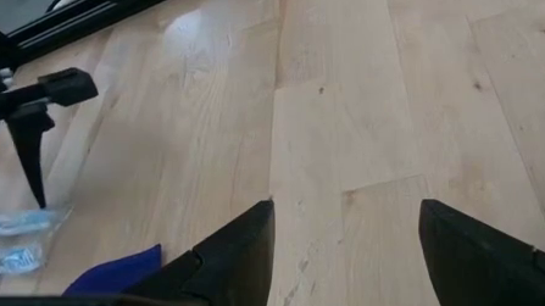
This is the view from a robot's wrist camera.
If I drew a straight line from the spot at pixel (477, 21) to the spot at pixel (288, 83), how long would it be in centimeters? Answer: 13.4
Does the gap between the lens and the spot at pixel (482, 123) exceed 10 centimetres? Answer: yes
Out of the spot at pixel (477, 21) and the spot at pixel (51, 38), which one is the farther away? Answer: spot at pixel (51, 38)
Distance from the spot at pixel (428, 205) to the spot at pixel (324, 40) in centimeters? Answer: 22.4
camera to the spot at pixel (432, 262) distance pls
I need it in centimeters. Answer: 9.4
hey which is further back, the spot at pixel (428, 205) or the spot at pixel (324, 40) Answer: spot at pixel (324, 40)
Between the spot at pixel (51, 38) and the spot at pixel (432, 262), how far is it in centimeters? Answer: 58.4
